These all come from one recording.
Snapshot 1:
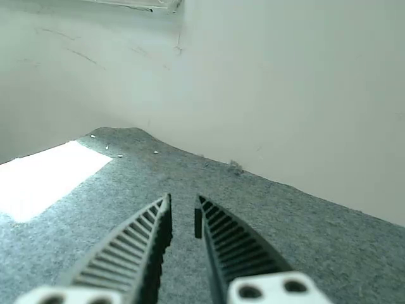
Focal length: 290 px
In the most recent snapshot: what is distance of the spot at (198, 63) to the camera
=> 49.3 centimetres.
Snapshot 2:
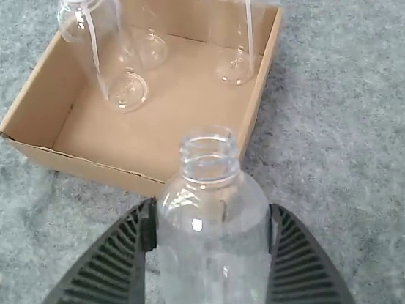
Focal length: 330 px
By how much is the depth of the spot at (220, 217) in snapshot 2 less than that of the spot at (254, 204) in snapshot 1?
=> 29.0 centimetres.
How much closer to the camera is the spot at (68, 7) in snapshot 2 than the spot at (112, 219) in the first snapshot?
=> 15.7 centimetres.
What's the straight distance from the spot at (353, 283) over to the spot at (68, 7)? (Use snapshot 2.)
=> 24.4 centimetres.
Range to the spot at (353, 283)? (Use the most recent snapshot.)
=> 20.9 centimetres.
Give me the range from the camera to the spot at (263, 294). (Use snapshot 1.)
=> 7.1 centimetres.
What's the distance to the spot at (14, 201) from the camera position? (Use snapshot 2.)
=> 24.9 centimetres.
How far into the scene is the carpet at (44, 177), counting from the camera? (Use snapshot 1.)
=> 40.6 centimetres.
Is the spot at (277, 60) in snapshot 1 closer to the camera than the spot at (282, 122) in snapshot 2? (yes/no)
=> No.
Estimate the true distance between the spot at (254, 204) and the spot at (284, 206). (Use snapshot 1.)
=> 4.6 centimetres.
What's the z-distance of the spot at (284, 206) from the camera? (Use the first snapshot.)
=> 42.2 centimetres.
